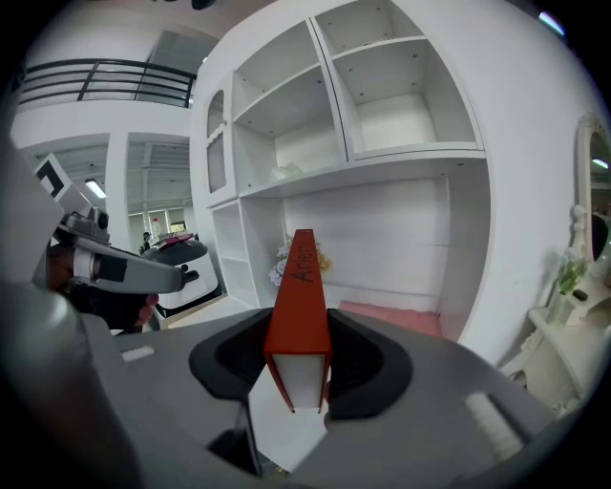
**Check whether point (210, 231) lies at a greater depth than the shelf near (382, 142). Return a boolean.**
True

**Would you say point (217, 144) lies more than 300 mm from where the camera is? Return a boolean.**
True

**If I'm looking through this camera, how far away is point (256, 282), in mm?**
About 584 mm

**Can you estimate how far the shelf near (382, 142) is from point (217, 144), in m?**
About 0.689 m

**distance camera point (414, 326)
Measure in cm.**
About 38.6 cm

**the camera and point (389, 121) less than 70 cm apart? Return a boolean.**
True

